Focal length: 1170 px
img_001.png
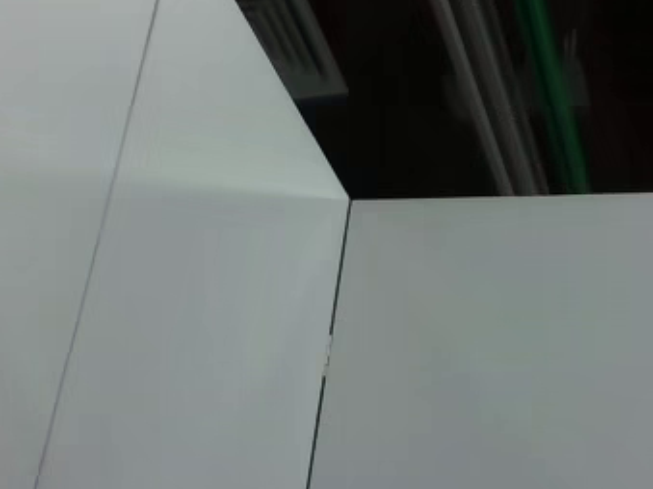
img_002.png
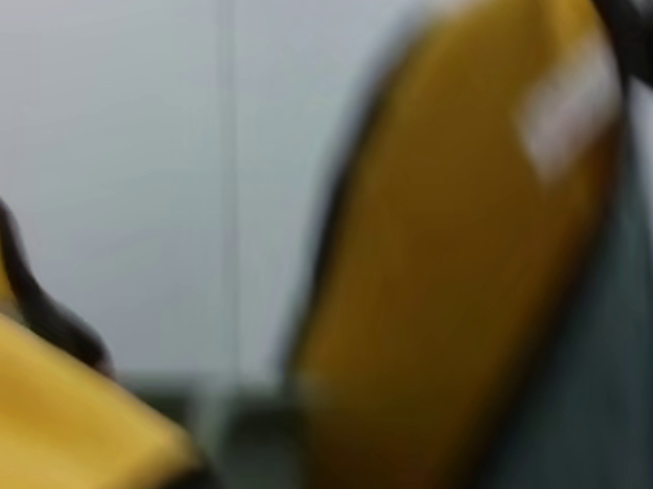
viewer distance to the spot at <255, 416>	0.30 m
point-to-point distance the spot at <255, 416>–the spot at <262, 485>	0.02 m
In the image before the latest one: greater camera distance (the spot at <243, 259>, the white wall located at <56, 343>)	The spot at <243, 259>
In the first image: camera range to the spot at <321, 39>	2.98 m
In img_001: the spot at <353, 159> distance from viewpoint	3.30 m
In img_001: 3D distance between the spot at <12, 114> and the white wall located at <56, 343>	0.13 m
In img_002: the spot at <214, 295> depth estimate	0.66 m
